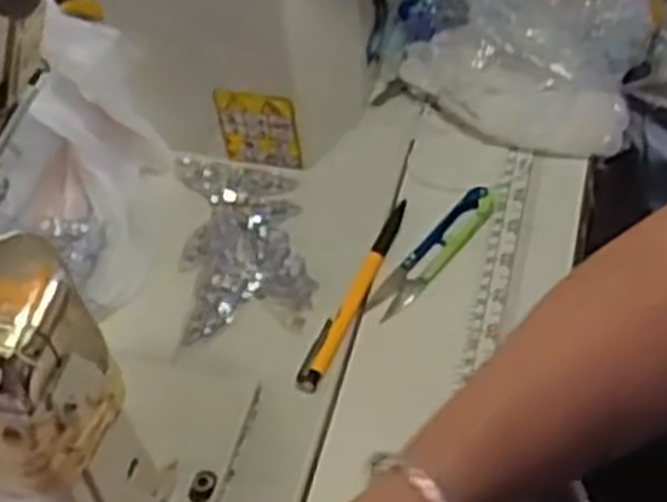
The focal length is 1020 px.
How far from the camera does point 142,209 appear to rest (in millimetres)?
626

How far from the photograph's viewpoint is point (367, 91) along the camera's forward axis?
0.69 m

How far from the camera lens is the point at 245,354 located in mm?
564

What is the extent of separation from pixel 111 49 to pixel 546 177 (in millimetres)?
263

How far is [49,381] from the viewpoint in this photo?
37.7 centimetres

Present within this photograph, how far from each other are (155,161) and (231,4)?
115mm

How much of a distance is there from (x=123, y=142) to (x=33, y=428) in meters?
0.30

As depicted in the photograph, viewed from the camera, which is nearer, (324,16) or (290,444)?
(290,444)

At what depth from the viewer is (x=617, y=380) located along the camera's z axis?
41.6 cm

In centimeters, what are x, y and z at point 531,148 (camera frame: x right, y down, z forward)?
(12.1, -6.3, 62.1)

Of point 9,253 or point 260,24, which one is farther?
point 260,24

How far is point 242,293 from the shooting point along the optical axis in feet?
1.94

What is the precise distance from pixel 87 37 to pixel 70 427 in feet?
0.77

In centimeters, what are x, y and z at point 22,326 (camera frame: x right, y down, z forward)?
(-10.9, 2.6, 37.0)

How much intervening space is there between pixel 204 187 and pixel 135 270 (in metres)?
0.07

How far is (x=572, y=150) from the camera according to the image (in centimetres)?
61.7

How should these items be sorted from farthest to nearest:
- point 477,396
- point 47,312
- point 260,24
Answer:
point 260,24
point 477,396
point 47,312

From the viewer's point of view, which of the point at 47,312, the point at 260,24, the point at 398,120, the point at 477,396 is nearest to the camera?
the point at 47,312

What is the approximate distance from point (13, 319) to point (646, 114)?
0.45 meters

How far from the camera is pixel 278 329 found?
1.893 feet

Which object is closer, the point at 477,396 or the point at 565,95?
the point at 477,396

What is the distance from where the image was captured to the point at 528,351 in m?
0.41

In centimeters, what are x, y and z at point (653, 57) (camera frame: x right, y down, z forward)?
(21.1, -12.8, 66.2)
